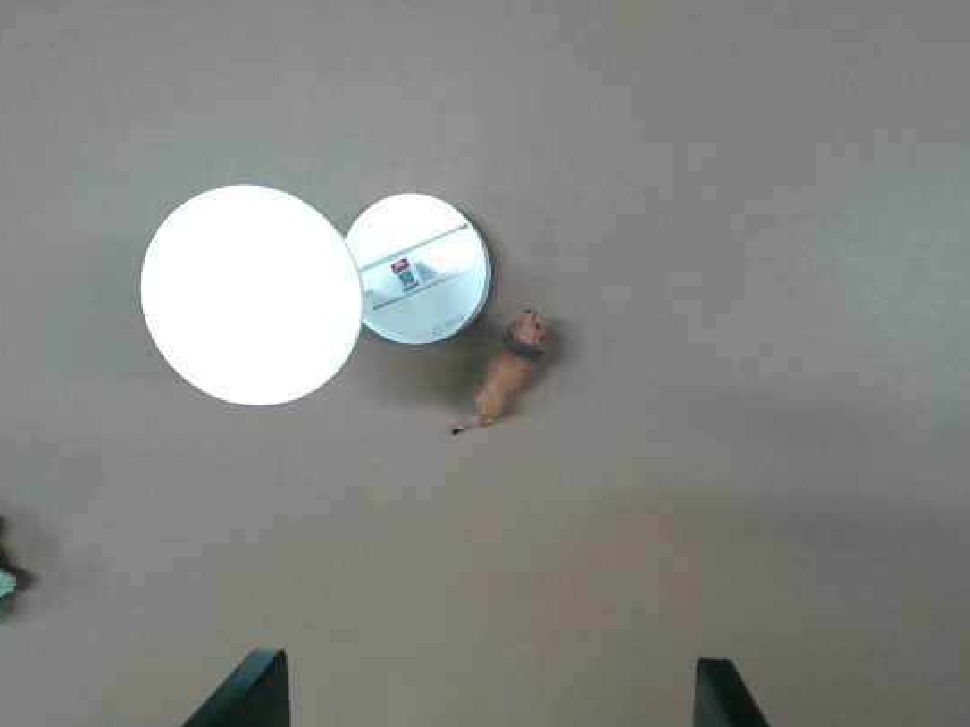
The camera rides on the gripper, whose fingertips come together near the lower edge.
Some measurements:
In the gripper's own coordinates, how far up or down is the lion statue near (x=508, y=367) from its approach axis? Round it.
up: 3 inches

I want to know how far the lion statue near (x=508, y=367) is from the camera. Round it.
21 inches

